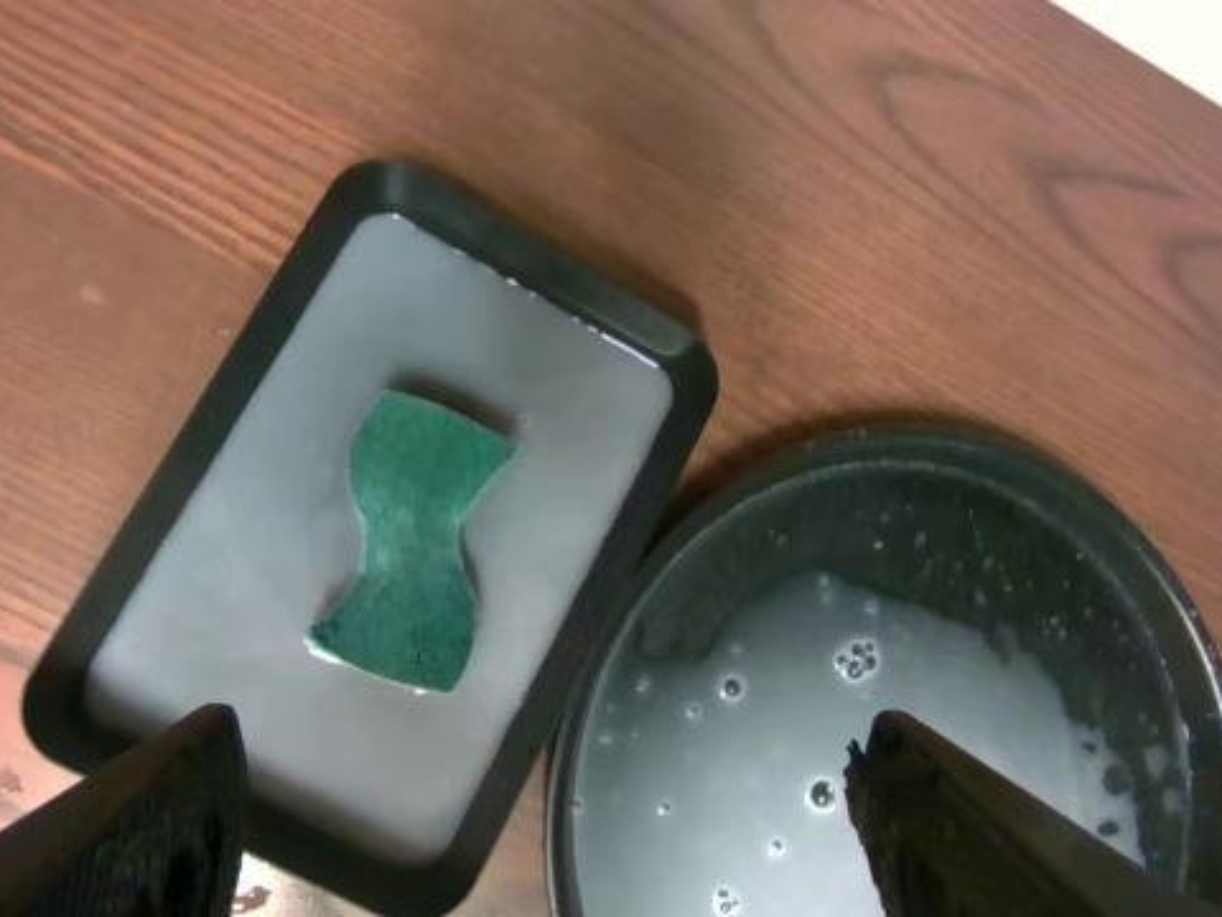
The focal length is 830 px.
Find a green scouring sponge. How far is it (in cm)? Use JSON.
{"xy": [426, 457], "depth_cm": 34.8}
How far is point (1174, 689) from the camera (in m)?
0.427
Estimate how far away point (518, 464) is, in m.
0.385
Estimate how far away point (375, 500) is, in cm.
34.7
